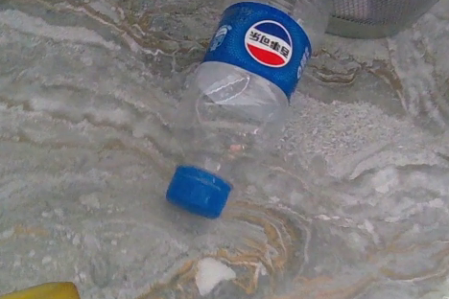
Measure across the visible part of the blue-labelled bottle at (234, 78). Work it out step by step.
True span ≈ 5.0 cm
Opposite edges: (200, 63), (289, 103)
Apparent span = √((289 − 200)² + (103 − 63)²) = 98 px
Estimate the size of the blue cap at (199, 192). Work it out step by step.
True span ≈ 3.0 cm
Opposite edges: (172, 179), (225, 204)
Apparent span = √((225 − 172)² + (204 − 179)²) = 59 px
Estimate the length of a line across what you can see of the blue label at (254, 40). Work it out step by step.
True span ≈ 5.3 cm
Opposite edges: (218, 25), (306, 64)
Apparent span = √((306 − 218)² + (64 − 25)²) = 96 px
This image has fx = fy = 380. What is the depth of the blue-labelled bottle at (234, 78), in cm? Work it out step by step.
Depth = focal length × true span ÷ apparent span = 380 × 5.0 ÷ 98 = 19.4 cm
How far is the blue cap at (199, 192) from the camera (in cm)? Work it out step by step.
Depth = focal length × true span ÷ apparent span = 380 × 3.0 ÷ 59 = 19.3 cm
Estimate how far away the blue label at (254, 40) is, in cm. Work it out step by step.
Depth = focal length × true span ÷ apparent span = 380 × 5.3 ÷ 96 = 21.0 cm
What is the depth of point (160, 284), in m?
0.195
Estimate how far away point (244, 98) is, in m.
0.188
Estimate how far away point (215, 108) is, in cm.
18.6
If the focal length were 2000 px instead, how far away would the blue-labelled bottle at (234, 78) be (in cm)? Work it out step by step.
Depth = focal length × true span ÷ apparent span = 2000 × 5.0 ÷ 98 = 102.0 cm
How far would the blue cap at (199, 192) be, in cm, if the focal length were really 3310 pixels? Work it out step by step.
Depth = focal length × true span ÷ apparent span = 3310 × 3.0 ÷ 59 = 168.3 cm
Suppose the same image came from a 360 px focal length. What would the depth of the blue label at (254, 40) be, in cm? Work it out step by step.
Depth = focal length × true span ÷ apparent span = 360 × 5.3 ÷ 96 = 19.9 cm
